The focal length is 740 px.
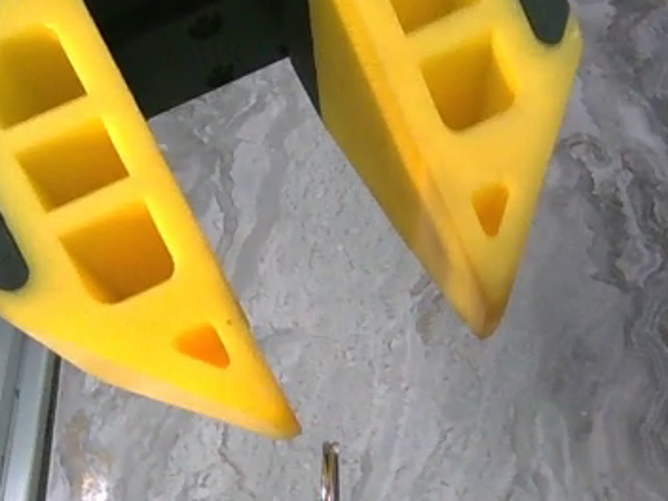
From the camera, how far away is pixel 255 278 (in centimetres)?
36.1

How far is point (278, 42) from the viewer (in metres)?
0.15

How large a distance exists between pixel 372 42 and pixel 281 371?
0.820 feet

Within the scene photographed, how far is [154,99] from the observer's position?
14.6 cm

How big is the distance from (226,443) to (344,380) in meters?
0.06

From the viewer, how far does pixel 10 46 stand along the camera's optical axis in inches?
3.52

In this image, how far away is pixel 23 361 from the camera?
34.0 cm

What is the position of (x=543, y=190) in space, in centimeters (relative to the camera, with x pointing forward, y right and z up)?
(39.1, 10.9, 3.1)

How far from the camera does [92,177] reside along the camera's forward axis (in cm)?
9.4

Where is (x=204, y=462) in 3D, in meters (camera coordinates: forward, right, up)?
(0.302, -0.054, -0.088)

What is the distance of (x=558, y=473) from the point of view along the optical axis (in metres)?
0.29

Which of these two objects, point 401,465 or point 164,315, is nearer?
point 164,315

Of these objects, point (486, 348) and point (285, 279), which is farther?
point (285, 279)

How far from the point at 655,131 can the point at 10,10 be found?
393mm

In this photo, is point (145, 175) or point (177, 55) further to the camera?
point (177, 55)

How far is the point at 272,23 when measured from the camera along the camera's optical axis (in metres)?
0.14

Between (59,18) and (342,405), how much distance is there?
0.25 metres

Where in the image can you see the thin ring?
[327, 481]
